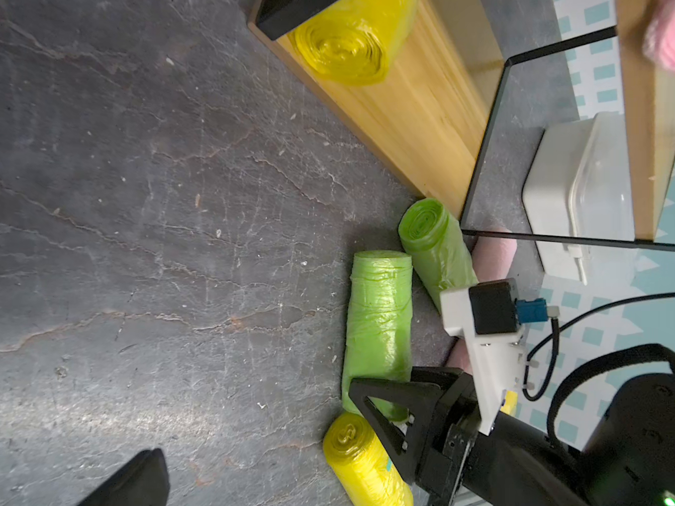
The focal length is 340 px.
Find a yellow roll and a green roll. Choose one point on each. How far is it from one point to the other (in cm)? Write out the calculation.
Yellow roll: pixel (355, 455), depth ≈ 27.2 cm
Green roll: pixel (378, 308), depth ≈ 26.1 cm
Gap across the image ≈ 11.3 cm
Depth gap = 27.2 - 26.1 = 1.1 cm
Straight-line distance = sqrt(gap across the image^2 + depth gap^2) = sqrt(11.3^2 + 1.1^2) = 11.4 cm
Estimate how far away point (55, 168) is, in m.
0.15
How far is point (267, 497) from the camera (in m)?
0.27
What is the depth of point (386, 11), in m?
0.18
